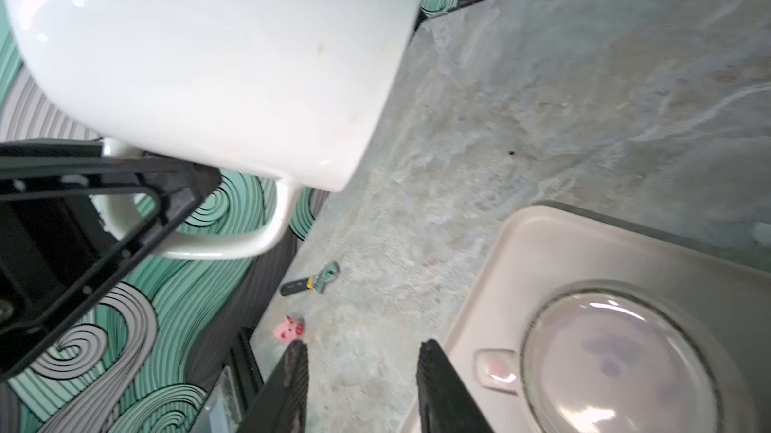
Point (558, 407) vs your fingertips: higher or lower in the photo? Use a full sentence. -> Point (558, 407) is lower in the photo.
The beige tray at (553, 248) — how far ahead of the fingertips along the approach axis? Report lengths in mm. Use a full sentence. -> For the fingertips to be even with the beige tray at (553, 248), the arm must advance 173 millimeters.
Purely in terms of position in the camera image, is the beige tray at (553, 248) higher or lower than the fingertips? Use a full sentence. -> The beige tray at (553, 248) is higher in the camera image.
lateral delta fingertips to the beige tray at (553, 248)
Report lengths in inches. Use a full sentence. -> The lateral move that lines the hand up with the beige tray at (553, 248) is 6.8 inches right.
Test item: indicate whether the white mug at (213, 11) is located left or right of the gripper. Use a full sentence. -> To center on the white mug at (213, 11), the arm must translate left.
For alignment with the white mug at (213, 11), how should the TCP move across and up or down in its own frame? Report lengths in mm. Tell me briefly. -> Move 33 millimeters left and 85 millimeters up.
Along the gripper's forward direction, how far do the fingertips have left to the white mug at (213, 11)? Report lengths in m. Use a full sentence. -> The along-axis distance from the fingertips to the white mug at (213, 11) works out to 0.018 meters.
